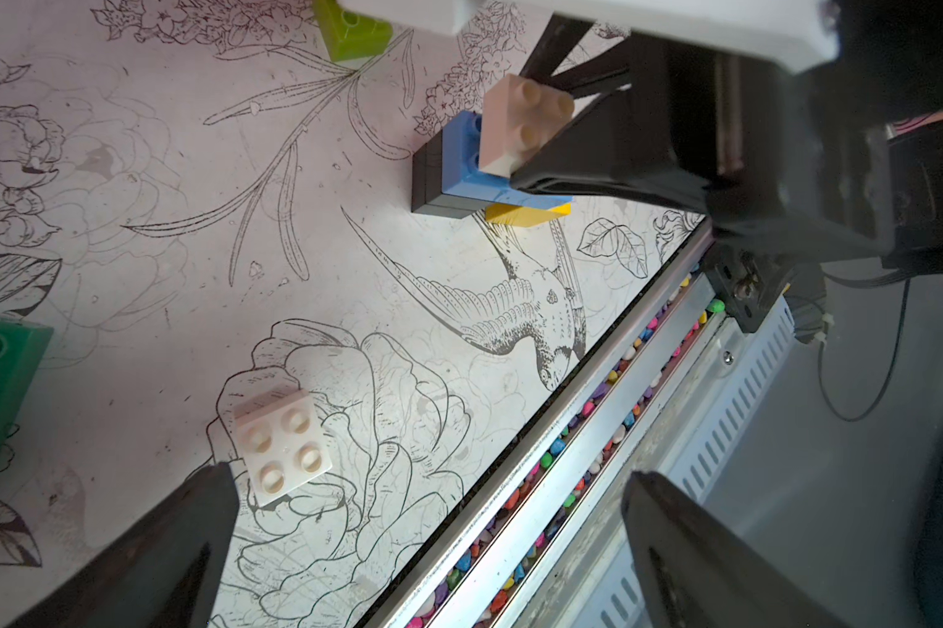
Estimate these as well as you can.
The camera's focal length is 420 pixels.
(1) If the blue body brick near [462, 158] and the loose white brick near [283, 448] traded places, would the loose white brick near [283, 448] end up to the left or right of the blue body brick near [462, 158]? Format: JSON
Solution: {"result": "right"}
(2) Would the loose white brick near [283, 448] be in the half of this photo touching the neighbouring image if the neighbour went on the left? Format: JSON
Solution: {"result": "yes"}
